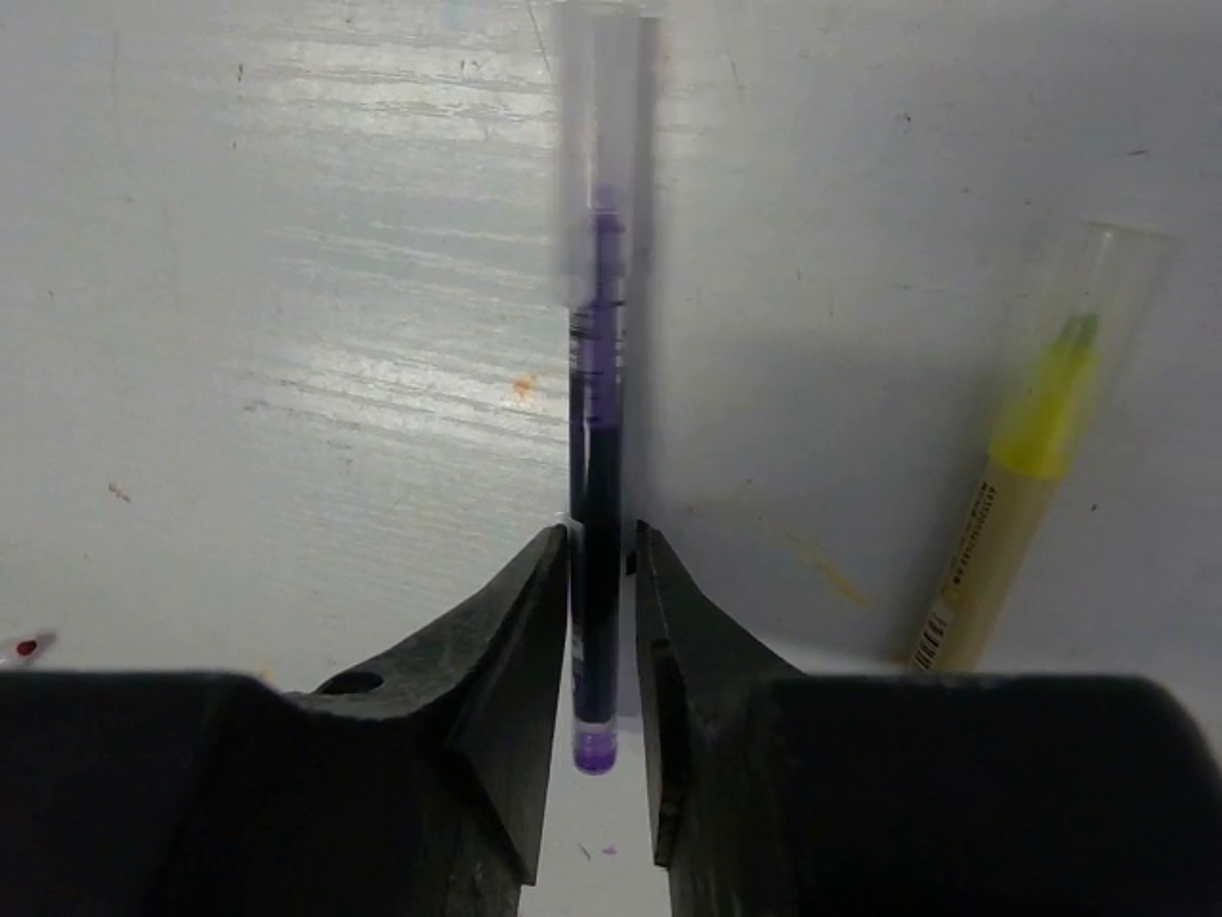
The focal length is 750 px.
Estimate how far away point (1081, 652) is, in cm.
13.9
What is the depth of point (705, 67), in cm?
11.5
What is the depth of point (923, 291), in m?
0.12
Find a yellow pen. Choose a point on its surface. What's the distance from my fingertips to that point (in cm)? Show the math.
Where the fingertips would meet: at (598, 547), depth: about 14.9 cm
Yellow pen: at (1114, 266), depth: about 11.3 cm
Forward = object depth - fingertip depth = 11.3 - 14.9 = -3.6 cm
Right of the fingertips: about 8.0 cm
Down from the fingertips: about -4.7 cm
Straight-line distance = sqrt(forward^2 + right^2 + down^2) = sqrt((-3.6)^2 + 8.0^2 + (-4.7)^2) = 10.0 cm
